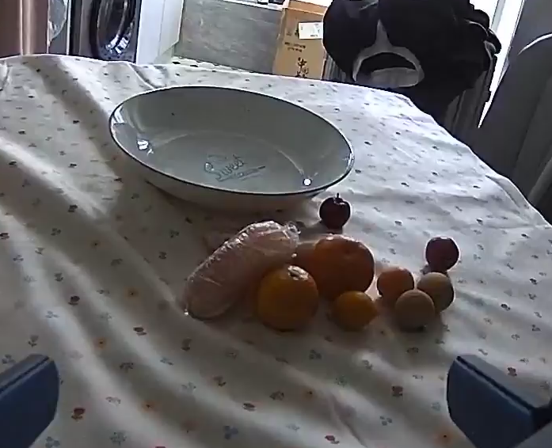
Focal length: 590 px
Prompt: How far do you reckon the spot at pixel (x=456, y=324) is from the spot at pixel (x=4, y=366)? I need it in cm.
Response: 28 centimeters.

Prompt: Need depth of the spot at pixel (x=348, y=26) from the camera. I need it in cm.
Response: 141 centimeters.

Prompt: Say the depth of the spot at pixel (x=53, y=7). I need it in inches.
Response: 62 inches.

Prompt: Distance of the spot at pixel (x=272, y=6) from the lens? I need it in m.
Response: 2.79 meters.

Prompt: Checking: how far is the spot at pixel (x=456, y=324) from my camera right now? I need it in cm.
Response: 38 centimeters.

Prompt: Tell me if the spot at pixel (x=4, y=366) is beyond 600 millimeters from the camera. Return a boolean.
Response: False

